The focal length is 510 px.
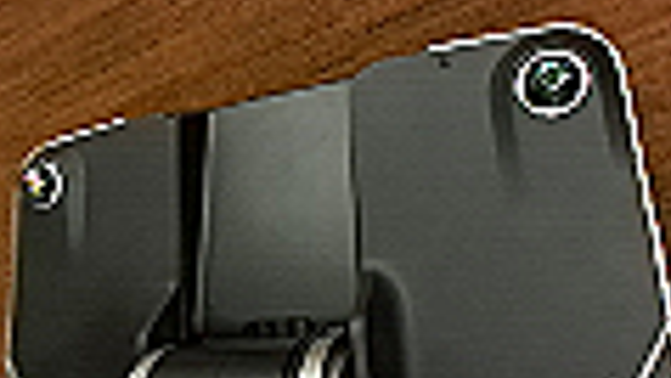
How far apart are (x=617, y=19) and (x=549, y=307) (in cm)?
43.1

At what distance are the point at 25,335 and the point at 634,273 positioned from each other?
1.936ft

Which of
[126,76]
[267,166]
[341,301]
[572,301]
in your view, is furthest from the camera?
[126,76]

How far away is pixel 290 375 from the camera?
35.4 cm

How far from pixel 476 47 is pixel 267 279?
28.0 cm

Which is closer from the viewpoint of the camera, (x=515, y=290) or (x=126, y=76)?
(x=515, y=290)

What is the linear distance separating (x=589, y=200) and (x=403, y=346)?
7.13 inches

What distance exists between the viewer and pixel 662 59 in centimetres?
60.3

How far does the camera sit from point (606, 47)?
38.1 cm

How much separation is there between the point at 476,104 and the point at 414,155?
64 millimetres

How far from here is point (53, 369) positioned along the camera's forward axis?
53.6cm

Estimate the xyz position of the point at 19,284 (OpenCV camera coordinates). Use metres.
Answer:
(-0.342, 0.105, 0.570)

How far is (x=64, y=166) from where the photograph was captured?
567mm

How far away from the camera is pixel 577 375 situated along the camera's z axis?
35.6 cm

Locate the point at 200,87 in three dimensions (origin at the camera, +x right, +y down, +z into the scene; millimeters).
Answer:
(-214, -161, 832)

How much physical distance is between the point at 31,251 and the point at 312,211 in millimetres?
323

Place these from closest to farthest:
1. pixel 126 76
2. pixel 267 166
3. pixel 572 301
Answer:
1. pixel 572 301
2. pixel 267 166
3. pixel 126 76

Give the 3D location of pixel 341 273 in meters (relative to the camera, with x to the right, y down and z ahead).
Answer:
(0.006, 0.077, 0.457)

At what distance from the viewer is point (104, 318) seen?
20.57 inches

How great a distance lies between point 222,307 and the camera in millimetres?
499

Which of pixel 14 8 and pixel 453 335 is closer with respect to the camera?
pixel 453 335

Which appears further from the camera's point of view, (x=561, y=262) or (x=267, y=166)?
(x=267, y=166)

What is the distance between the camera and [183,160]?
529mm
